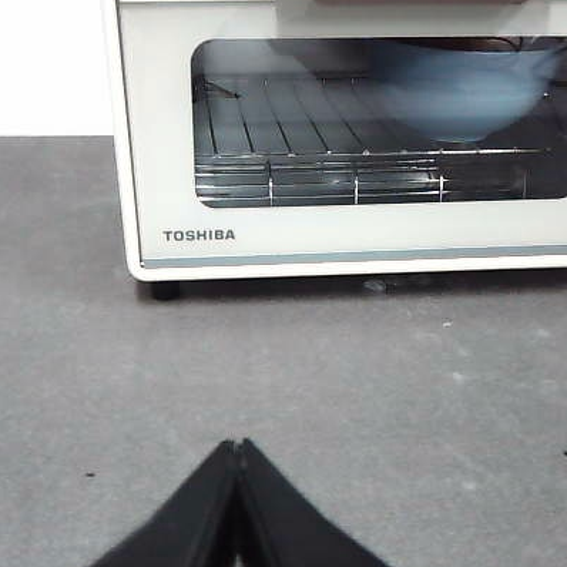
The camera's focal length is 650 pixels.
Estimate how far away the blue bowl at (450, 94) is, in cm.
33.2
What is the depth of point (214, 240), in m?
0.38
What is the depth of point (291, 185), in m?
0.36
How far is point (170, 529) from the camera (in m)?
0.09
